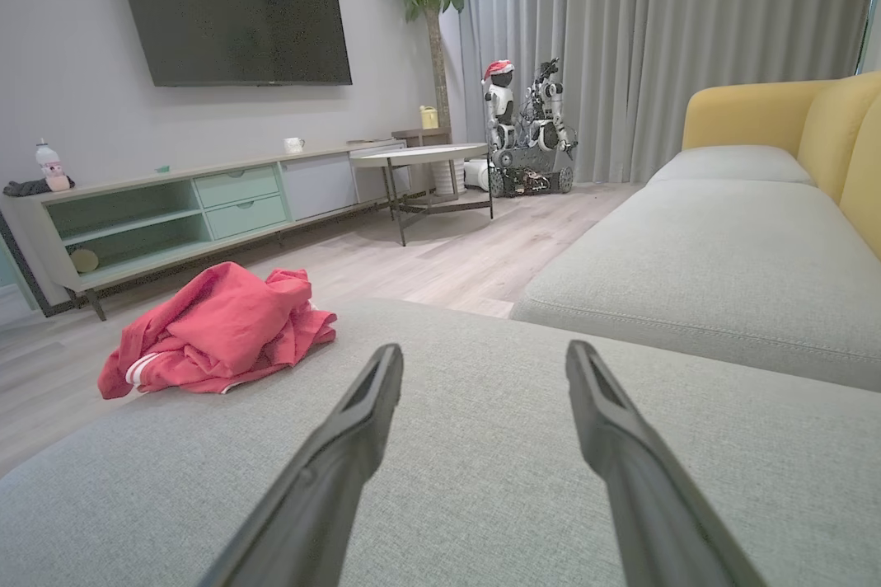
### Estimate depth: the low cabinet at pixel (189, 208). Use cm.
191.1 cm

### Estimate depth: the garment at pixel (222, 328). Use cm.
40.5 cm

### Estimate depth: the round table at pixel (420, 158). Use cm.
209.6 cm

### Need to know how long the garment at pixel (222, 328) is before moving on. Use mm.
249 mm

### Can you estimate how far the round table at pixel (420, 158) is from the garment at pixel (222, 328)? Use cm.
189.8 cm

